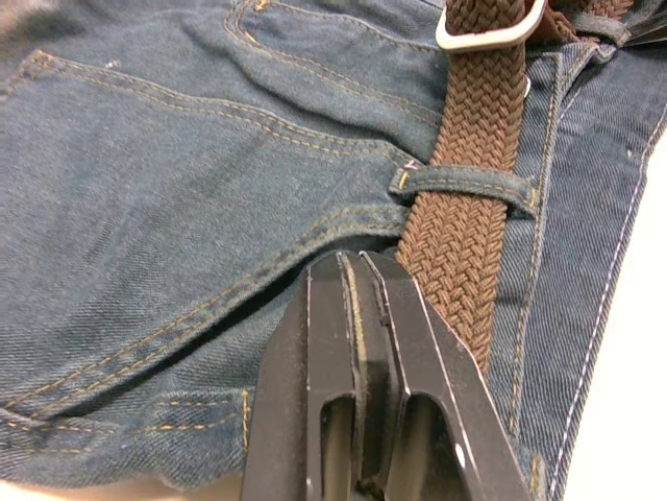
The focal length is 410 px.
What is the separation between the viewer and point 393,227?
0.14m

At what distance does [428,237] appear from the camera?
127mm

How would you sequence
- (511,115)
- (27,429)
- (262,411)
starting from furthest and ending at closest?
1. (511,115)
2. (27,429)
3. (262,411)

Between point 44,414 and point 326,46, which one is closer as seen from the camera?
point 44,414

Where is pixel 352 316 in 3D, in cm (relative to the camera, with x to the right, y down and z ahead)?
(0.3, 1.0, 6.4)

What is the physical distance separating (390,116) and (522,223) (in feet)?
0.23

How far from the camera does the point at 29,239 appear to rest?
0.15 metres

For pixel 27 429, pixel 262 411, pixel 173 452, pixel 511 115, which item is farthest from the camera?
pixel 511 115

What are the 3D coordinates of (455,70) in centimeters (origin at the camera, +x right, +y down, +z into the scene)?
(5.0, -7.1, 16.1)

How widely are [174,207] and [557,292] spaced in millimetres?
140

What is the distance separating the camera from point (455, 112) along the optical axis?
0.519 feet

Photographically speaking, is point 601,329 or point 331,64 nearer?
point 601,329

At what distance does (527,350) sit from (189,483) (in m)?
0.10

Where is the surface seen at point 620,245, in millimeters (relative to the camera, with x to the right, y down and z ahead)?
(104, -2, 145)

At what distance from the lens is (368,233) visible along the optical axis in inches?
5.25

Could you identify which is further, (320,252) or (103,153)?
(103,153)

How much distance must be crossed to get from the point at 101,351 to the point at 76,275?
35mm

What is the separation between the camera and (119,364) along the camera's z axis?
0.388 feet

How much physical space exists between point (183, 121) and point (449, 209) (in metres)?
0.12

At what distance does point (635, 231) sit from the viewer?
15.8 centimetres

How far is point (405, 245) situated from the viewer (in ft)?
0.41

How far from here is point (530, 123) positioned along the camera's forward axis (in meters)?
0.16

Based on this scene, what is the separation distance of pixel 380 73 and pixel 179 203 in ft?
0.36
